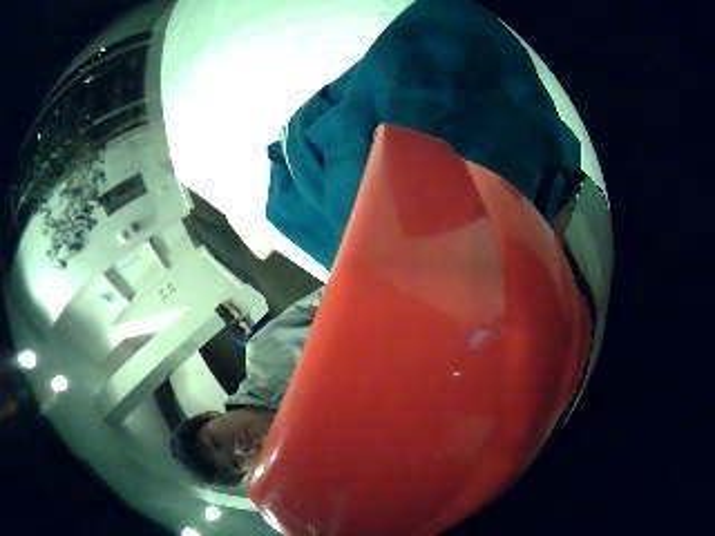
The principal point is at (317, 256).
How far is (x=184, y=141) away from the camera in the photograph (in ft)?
1.176

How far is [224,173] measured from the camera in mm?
337

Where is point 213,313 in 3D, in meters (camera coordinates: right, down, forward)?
(-1.773, 0.986, 2.590)

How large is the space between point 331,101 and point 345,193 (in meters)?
0.085

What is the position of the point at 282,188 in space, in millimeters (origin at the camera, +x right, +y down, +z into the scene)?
(-47, -92, 223)

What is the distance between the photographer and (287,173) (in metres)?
0.206

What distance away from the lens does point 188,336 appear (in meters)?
2.268

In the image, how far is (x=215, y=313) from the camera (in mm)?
2626

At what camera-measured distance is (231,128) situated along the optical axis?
0.821 feet

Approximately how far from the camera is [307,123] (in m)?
0.136

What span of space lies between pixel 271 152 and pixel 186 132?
38.8 centimetres

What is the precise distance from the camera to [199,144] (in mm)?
325

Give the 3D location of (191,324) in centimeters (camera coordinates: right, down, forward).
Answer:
(-213.4, 116.6, 238.4)

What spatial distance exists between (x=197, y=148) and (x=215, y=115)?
0.141 m

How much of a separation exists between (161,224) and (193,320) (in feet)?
5.660

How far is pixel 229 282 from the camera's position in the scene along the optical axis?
2.998 metres
